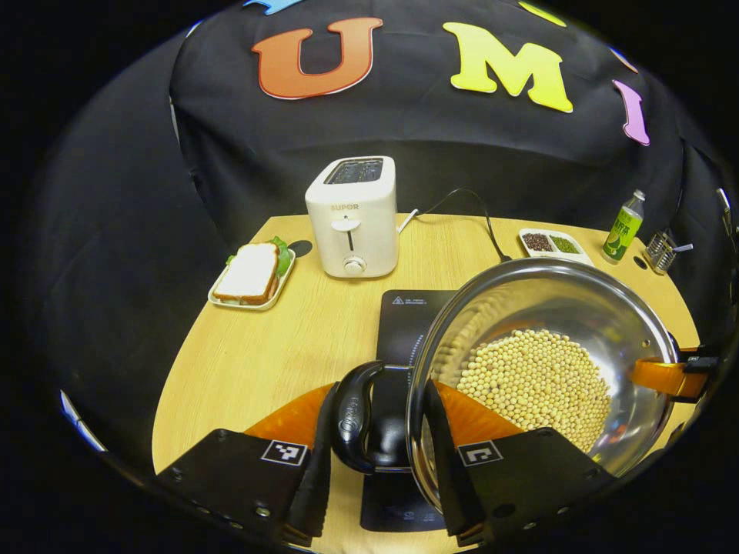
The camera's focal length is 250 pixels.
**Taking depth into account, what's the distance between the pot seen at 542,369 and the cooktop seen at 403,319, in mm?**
~159 millimetres

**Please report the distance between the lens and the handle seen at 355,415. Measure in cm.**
About 10.4 centimetres.

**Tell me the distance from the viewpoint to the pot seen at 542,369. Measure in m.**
Approximately 0.164 metres.

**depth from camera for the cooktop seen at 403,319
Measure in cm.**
Estimated at 26.7 centimetres.

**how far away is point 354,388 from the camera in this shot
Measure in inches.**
It's about 4.7 inches away.

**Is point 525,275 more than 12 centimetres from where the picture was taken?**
Yes

